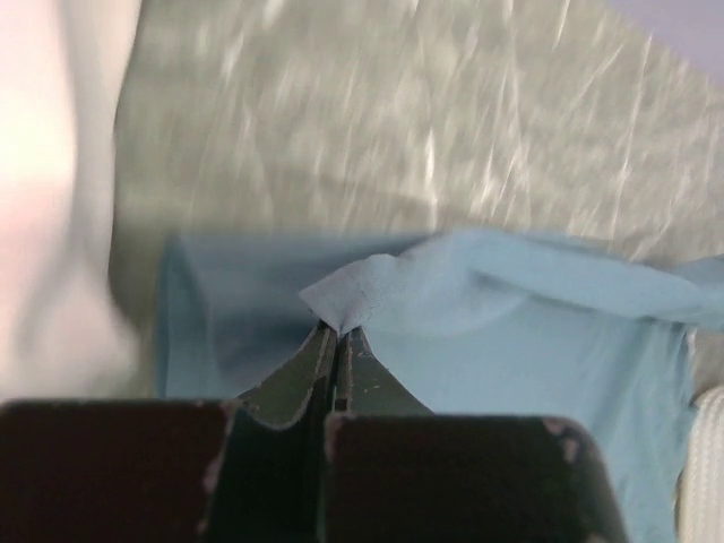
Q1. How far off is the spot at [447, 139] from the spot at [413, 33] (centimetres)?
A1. about 7.4 centimetres

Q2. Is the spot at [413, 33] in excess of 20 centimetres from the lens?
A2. yes

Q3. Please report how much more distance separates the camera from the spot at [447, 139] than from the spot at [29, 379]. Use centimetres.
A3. about 18.1 centimetres

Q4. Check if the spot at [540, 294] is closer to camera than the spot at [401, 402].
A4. no

